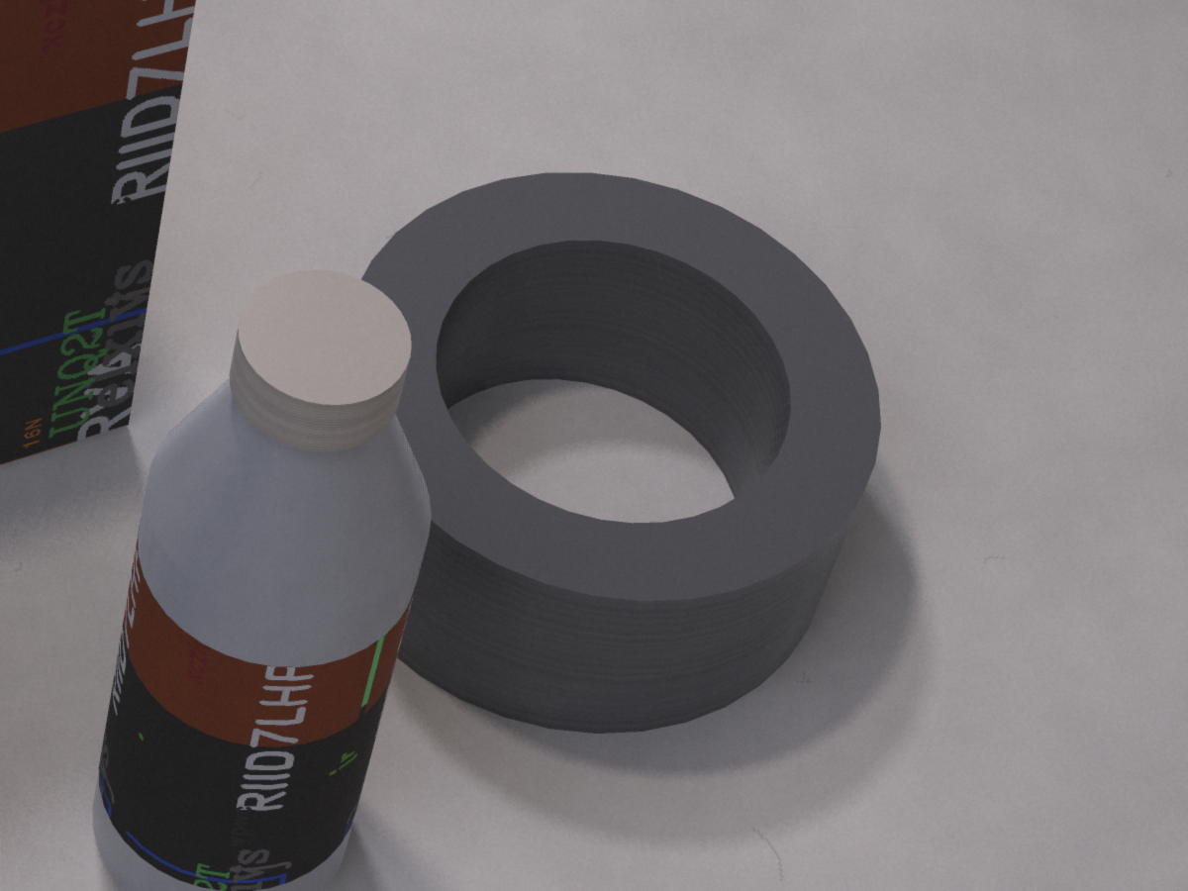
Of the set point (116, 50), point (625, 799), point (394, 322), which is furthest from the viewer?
point (625, 799)

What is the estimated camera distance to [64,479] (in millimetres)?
831

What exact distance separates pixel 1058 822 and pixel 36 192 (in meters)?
0.25

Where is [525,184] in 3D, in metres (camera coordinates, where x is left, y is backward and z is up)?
(0.015, -0.843, 0.057)

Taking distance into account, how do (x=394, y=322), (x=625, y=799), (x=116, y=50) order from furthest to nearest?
1. (x=625, y=799)
2. (x=116, y=50)
3. (x=394, y=322)

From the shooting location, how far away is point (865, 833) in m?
0.81

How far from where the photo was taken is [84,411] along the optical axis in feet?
2.72

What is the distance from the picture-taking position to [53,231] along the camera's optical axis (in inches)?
30.49

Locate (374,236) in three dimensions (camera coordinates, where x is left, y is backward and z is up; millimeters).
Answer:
(50, -890, 48)

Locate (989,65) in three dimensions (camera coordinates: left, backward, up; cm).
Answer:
(-9.8, -96.4, 9.4)

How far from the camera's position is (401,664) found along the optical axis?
2.683ft

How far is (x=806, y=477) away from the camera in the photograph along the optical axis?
0.81m

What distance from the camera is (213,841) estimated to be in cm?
74.4

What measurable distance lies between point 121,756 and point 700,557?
12.6 cm

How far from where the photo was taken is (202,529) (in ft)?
2.25

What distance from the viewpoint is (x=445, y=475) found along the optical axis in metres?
0.79

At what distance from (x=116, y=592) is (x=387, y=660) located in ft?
0.38

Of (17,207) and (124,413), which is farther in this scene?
(124,413)

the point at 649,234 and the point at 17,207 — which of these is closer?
the point at 17,207

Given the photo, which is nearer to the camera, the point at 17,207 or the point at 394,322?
the point at 394,322

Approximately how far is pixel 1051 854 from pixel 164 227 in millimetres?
244

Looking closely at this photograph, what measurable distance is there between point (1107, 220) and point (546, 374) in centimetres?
15.5

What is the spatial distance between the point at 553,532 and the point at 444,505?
2.3cm
